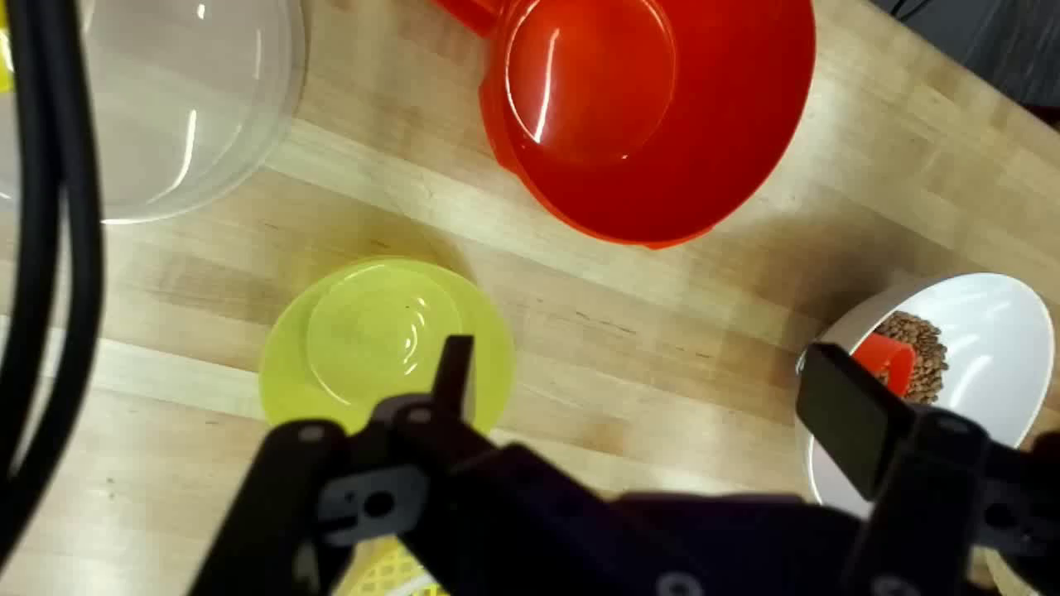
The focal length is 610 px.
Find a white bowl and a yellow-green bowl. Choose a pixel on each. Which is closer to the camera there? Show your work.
White bowl: pixel (1006, 330), depth ≈ 39.9 cm
Yellow-green bowl: pixel (373, 323), depth ≈ 32.2 cm
Depths: 32.2 < 39.9
Answer: yellow-green bowl
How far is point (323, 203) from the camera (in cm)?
29.5
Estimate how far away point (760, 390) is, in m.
0.415
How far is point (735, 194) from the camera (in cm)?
27.3
